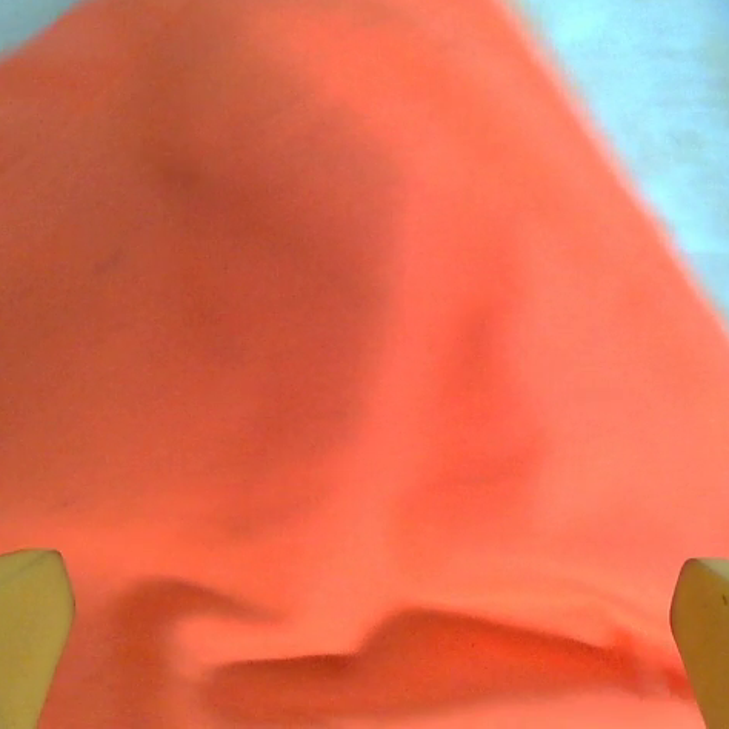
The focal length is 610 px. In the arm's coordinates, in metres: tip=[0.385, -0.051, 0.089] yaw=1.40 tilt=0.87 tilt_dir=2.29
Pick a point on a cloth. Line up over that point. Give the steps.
Cloth: at (348, 331)
Where the gripper would land: (192, 541)
Offset right in the picture ≈ 0.041 m
Offset up in the picture ≈ 0.060 m
Picture right, in the arm's axes = (cos(yaw), sin(yaw)) = (cos(1.40), sin(1.40)) = (0.170, 0.985)
Picture up, in the arm's axes = (-sin(yaw), cos(yaw)) = (-0.985, 0.170)
Move = offset right × picture right + offset up × picture up = 0.041 × (0.170, 0.985) + 0.060 × (-0.985, 0.170) = (-0.052, 0.051) m
Goal = tip + move = (0.385, -0.051) + (-0.052, 0.051) = (0.333, 0.000) m
Distance to move = √((-0.052)² + 0.051²) = 0.073 m
Lined up already (within 0.02 m)? 0.073 ≥ 0.02, so no
